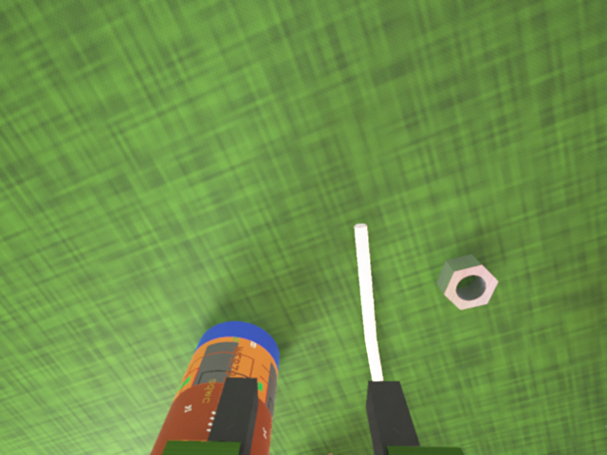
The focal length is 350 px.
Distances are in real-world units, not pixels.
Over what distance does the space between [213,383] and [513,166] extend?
18.9 centimetres

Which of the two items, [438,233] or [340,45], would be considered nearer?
[340,45]

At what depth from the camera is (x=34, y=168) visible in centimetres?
18.8

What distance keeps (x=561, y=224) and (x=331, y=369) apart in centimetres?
16.2

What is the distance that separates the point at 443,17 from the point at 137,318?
0.773 ft

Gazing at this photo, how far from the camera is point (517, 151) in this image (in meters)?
0.181

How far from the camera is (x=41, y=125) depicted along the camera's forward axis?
18.0cm

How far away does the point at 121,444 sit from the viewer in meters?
0.265

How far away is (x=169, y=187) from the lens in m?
0.191

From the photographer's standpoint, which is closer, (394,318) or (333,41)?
(333,41)

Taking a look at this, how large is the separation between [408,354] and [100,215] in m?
0.205

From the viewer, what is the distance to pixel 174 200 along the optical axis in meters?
0.194

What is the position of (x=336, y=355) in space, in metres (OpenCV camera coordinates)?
(0.021, 0.084, 0.231)

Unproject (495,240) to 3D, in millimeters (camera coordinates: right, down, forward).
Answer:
(108, 7, 199)

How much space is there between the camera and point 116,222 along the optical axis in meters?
0.199

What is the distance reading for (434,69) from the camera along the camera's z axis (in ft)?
0.549

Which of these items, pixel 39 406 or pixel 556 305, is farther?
pixel 39 406
